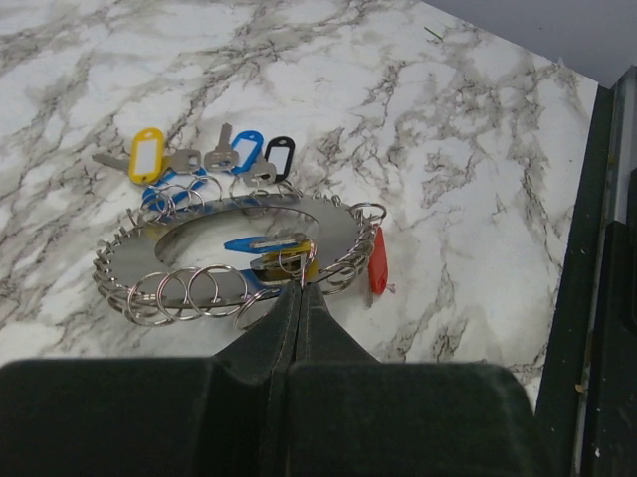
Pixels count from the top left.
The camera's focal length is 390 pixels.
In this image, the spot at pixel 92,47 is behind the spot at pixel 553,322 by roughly 6.6 centimeters.
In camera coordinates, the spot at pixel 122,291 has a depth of 17.7 centimeters.
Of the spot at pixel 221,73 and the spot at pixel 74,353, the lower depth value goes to the spot at pixel 74,353.
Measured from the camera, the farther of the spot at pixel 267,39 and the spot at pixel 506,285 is the spot at pixel 267,39.
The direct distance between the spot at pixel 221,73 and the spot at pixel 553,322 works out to 33.7 centimeters.
